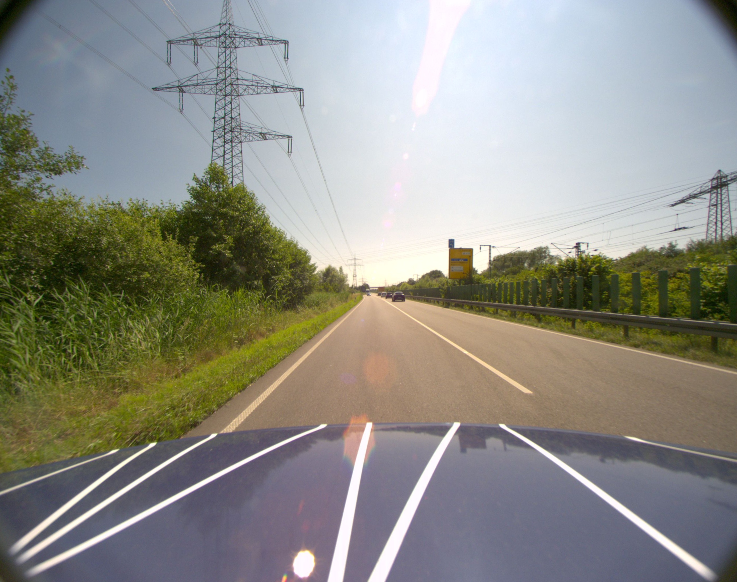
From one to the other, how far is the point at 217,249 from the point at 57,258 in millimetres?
5661

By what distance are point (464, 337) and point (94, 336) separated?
9.56 metres

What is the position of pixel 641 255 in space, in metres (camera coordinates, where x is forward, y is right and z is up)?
(39.40, 41.31, 5.86)

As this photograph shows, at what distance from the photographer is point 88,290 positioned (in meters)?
7.35

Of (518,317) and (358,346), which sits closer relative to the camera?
(358,346)

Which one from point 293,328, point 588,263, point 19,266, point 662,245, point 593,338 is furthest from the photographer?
point 662,245

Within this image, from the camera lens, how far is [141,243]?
726 centimetres

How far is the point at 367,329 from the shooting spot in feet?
37.6

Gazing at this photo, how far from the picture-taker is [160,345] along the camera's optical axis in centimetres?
632

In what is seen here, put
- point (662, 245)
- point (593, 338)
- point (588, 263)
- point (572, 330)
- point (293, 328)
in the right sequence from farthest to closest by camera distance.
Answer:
point (662, 245) → point (588, 263) → point (293, 328) → point (572, 330) → point (593, 338)

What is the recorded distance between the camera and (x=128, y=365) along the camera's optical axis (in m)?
5.36

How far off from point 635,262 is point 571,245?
337 inches

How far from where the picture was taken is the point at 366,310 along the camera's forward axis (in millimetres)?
23167

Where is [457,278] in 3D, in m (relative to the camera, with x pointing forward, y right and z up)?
(26.59, 9.03, 1.57)

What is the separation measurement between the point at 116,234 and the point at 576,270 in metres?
19.3

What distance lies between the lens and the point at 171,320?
6.60 m

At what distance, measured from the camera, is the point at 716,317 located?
8.42 meters

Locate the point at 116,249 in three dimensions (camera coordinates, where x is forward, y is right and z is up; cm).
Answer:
(651, -639, 113)

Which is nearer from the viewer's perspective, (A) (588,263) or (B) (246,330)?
(B) (246,330)

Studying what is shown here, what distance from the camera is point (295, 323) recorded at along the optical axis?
46.9ft

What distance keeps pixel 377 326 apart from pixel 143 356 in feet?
28.2

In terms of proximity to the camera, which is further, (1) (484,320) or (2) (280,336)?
(1) (484,320)

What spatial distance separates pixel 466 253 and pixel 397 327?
18001 millimetres
